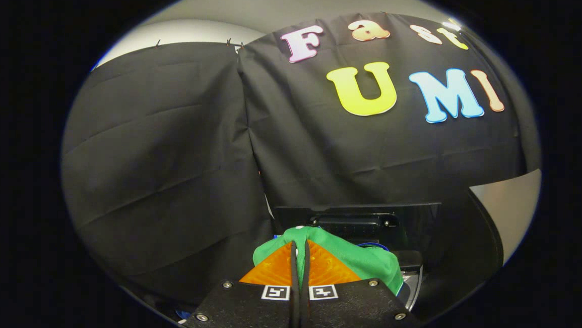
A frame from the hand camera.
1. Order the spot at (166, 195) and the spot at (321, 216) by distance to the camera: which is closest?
the spot at (321, 216)
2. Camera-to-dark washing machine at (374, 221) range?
25.9 centimetres
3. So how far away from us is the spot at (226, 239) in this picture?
67.4 centimetres
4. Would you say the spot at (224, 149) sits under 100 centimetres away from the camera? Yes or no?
yes
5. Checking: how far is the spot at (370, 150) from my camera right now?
68.8 centimetres
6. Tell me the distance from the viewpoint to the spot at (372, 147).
68.3 centimetres
